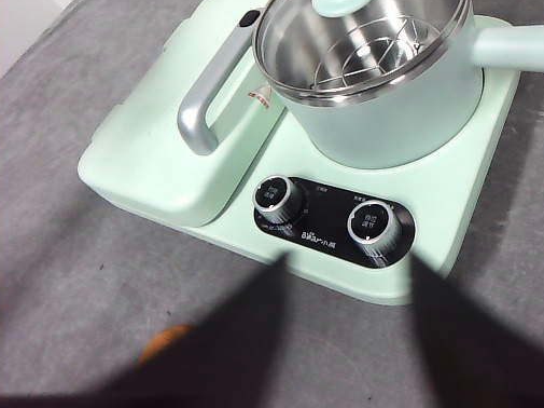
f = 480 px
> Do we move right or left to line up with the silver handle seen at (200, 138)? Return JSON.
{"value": "left"}
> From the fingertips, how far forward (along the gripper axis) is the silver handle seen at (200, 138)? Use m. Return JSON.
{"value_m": 0.253}
